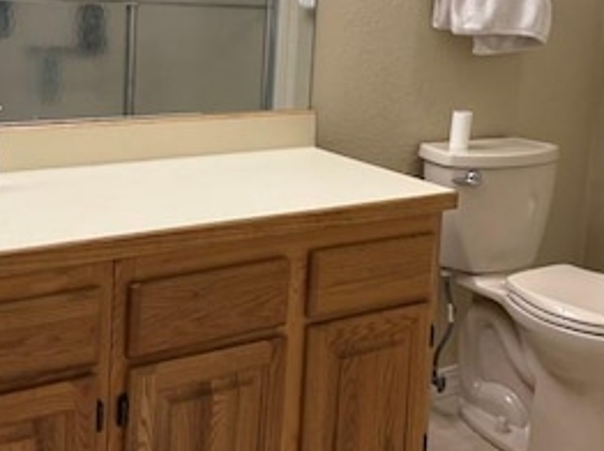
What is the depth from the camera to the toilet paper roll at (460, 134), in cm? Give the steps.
Edges: (462, 109), (458, 153)
True size parallel to the image plane ≈ 12.2 cm
Size in pixels = √((462 - 458)² + (153 - 109)²) = 44 px
Focal length ≈ 1020 px
Depth = focal length × true size / size in pixels = 1020 × 12.2 / 44 = 282.8 cm
